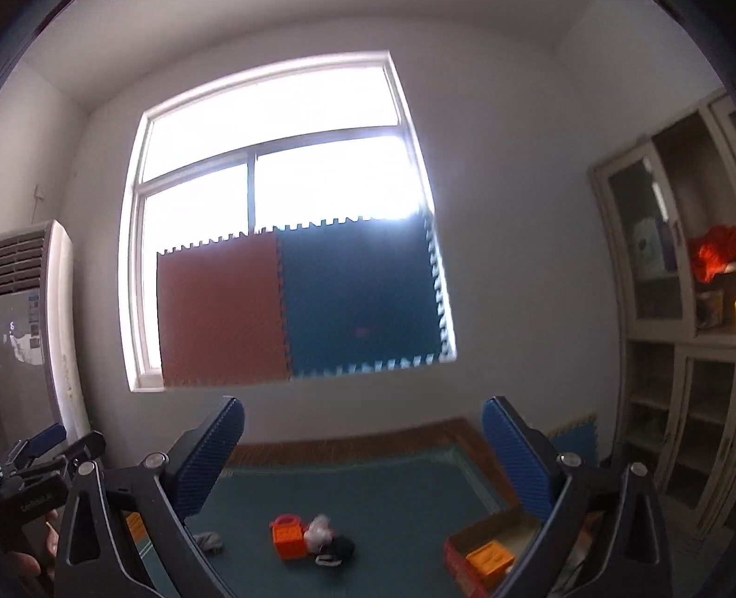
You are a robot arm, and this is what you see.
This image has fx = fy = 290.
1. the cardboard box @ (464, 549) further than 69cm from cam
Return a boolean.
false
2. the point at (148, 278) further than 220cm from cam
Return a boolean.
false
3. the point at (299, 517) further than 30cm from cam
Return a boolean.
true
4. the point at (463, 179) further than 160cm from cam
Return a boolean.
false
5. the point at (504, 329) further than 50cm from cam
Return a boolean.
true
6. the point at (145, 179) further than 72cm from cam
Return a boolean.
true
